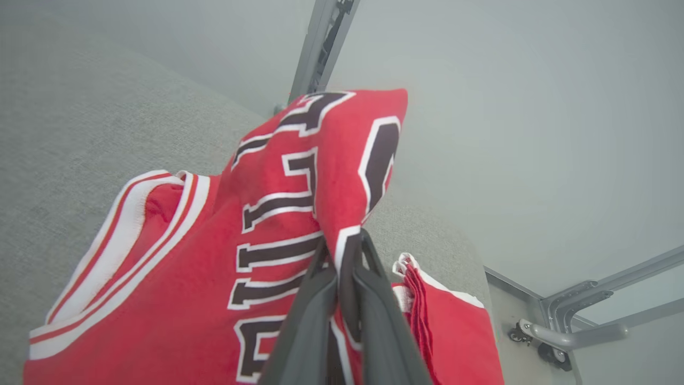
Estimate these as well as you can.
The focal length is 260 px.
camera-to-surface at [192, 58] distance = 57.8 cm
closest between the surface at [60, 35] and the surface at [100, 148] = the surface at [100, 148]
the surface at [510, 14] camera range = 42.1 cm
